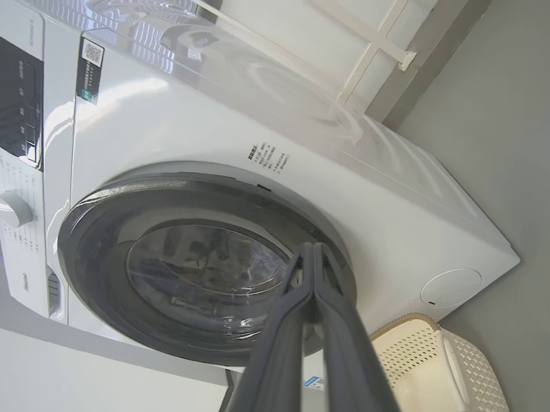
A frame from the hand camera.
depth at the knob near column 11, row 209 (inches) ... 16
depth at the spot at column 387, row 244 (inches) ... 16
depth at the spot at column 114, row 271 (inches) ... 18
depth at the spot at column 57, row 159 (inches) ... 15
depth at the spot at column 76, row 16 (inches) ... 12
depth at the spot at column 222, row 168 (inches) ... 14
